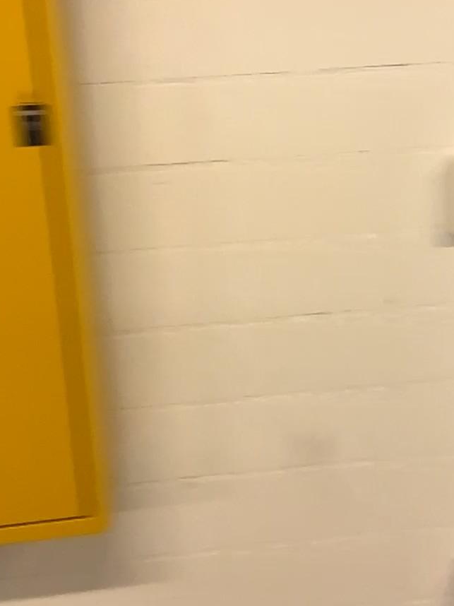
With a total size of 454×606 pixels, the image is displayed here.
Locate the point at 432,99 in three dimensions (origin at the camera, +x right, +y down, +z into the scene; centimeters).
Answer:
(37, -36, 198)

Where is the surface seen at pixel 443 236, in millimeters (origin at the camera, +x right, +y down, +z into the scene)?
(395, -120, 2041)

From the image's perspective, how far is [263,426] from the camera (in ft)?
7.07

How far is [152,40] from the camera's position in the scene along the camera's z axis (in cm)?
191

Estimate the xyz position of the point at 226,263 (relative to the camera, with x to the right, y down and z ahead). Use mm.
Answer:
(-1, -73, 2048)

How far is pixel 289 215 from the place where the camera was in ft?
6.66

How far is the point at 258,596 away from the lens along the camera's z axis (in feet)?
7.42

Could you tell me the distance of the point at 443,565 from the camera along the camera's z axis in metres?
2.27

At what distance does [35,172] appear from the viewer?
5.44 feet

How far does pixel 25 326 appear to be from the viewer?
67.9 inches

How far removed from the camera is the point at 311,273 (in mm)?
2066

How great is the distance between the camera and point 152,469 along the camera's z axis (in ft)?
7.08
